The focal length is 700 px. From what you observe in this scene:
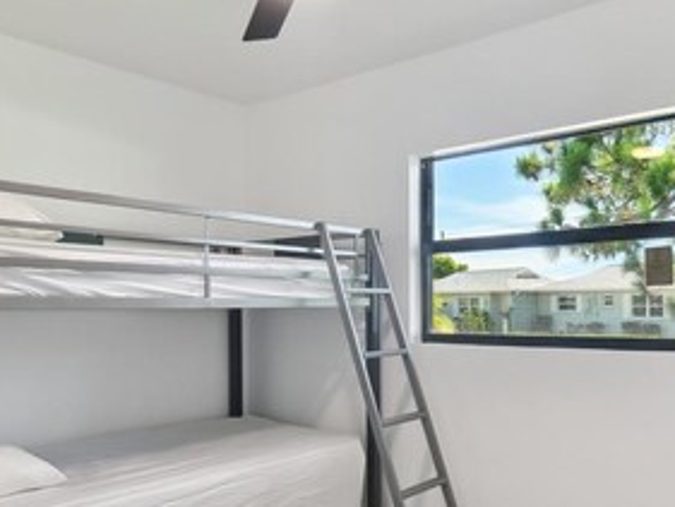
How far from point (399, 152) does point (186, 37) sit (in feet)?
3.40

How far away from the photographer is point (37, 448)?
296cm

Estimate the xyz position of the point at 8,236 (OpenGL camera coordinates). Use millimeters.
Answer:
(-990, 40, -2220)

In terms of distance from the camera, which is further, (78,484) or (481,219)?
(481,219)

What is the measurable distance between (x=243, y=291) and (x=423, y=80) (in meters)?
1.30

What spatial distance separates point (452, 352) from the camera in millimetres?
3004

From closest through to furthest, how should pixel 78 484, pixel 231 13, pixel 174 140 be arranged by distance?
1. pixel 78 484
2. pixel 231 13
3. pixel 174 140

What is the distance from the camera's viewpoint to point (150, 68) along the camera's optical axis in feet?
11.4

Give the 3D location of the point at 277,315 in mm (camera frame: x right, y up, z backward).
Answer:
(-309, -347, -3750)

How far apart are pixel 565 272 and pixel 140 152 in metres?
2.13

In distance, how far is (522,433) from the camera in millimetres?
2758

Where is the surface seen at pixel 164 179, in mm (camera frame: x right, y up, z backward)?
(-860, 360, -3661)

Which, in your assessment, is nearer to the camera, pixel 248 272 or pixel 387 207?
pixel 248 272

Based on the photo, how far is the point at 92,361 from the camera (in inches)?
128

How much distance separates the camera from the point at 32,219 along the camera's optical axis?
7.50ft

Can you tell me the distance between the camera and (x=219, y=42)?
3.11 metres

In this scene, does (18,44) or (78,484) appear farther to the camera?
(18,44)

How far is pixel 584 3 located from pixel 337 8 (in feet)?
3.09

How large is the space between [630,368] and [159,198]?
2396 millimetres

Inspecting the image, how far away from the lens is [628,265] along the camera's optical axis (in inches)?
104

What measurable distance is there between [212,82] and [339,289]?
1.48 m

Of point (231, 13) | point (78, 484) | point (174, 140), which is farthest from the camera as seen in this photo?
point (174, 140)

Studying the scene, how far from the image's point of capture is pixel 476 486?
9.44 feet
